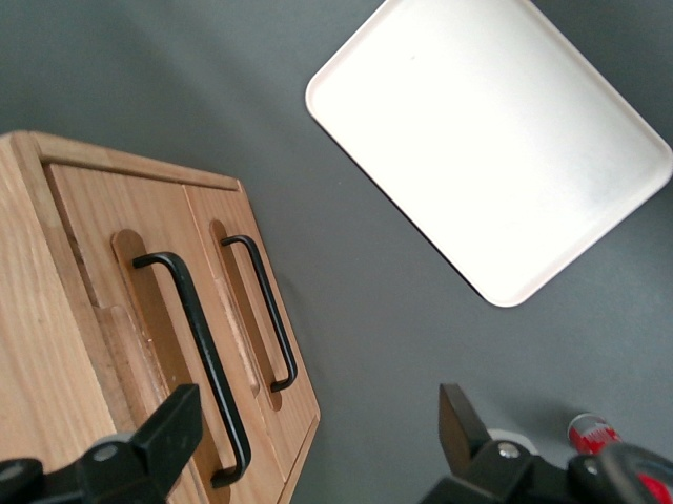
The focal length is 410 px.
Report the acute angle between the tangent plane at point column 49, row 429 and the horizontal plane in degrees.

1°

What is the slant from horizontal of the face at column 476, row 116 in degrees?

1°

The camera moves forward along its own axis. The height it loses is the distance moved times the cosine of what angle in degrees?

11°

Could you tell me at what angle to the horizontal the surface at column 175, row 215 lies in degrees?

89°

